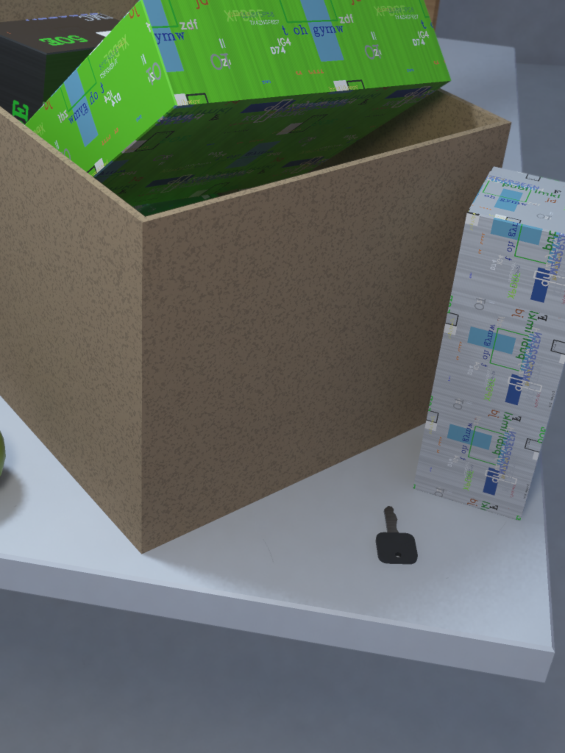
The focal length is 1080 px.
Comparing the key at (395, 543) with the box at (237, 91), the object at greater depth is the key.
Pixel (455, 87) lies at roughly 1320mm from the camera.
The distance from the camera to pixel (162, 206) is 739mm.
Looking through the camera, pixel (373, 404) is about 714mm away.
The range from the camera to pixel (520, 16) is 3875mm.
